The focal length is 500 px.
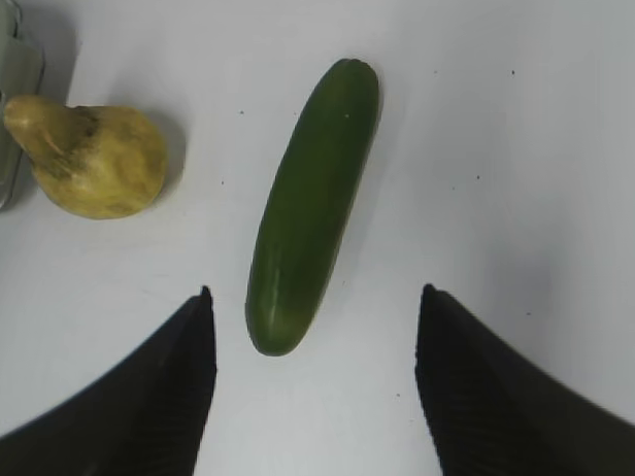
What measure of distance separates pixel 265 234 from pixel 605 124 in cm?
21.6

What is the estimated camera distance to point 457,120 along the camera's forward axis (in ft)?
1.036

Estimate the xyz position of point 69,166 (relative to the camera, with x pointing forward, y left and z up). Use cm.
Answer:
(27.5, 13.4, 3.9)

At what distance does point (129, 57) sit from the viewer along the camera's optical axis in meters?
0.342

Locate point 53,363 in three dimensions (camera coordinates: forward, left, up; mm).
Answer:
(329, 168, -79)

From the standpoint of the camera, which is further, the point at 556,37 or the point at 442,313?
the point at 556,37

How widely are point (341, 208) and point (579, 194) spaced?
0.144m

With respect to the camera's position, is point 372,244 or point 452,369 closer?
point 452,369

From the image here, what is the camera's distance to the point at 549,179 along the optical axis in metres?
0.307

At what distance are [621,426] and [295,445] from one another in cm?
26.5

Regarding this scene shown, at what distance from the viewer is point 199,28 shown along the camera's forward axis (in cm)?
33.9

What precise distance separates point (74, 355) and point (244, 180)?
155 mm

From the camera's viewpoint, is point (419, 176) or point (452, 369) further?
point (419, 176)

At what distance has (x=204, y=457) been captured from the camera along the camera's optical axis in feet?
1.031

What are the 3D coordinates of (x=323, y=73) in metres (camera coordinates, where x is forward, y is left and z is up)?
(0.327, -0.004, 0.108)

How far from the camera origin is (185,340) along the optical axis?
9.5 cm

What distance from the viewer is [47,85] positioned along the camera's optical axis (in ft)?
1.132

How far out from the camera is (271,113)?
0.329m

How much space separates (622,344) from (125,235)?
30.9 centimetres

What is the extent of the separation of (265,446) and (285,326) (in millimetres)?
84

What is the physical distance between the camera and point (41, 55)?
1.098ft
